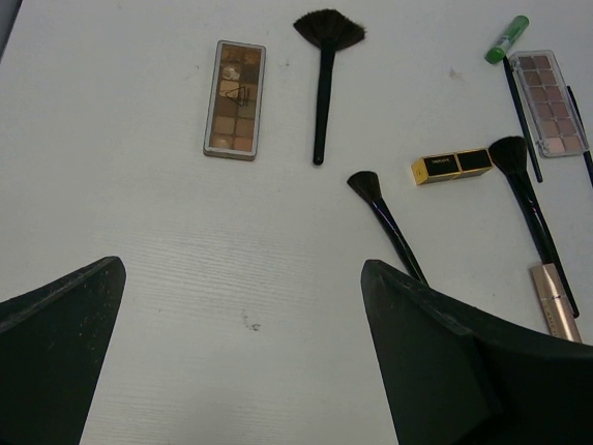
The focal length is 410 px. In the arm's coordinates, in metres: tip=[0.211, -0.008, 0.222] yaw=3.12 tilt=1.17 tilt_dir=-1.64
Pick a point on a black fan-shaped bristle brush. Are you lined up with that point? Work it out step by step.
Black fan-shaped bristle brush: at (327, 29)
Spot straight below the gripper: (223, 308)
Gap right in the image: about 0.105 m
Gap up in the image: about 0.298 m
Image right, in the arm's axes = (cos(yaw), sin(yaw)) = (cos(3.12), sin(3.12)) = (-1.000, 0.022)
Image up, in the arm's axes = (-sin(yaw), cos(yaw)) = (-0.022, -1.000)
Move = gap right * image right + gap up * image up = 0.105 * (-1.000, 0.022) + 0.298 * (-0.022, -1.000) = (-0.112, -0.296) m
Target = tip + move = (0.211, -0.008) + (-0.112, -0.296) = (0.099, -0.304) m
Distance to move = sqrt((-0.112)^2 + (-0.296)^2) = 0.316 m
Lined up (within 0.02 m)? 0.316 >= 0.02, so no
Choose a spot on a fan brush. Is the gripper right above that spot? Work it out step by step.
Fan brush: at (508, 150)
Spot straight below the gripper: (223, 308)
Gap right in the image: about 0.289 m
Gap up in the image: about 0.161 m
Image right, in the arm's axes = (cos(yaw), sin(yaw)) = (cos(3.12), sin(3.12)) = (-1.000, 0.022)
Image up, in the arm's axes = (-sin(yaw), cos(yaw)) = (-0.022, -1.000)
Move = gap right * image right + gap up * image up = 0.289 * (-1.000, 0.022) + 0.161 * (-0.022, -1.000) = (-0.293, -0.155) m
Target = tip + move = (0.211, -0.008) + (-0.293, -0.155) = (-0.082, -0.163) m
Distance to move = sqrt((-0.293)^2 + (-0.155)^2) = 0.331 m
Lined up (within 0.02 m)? 0.331 >= 0.02, so no
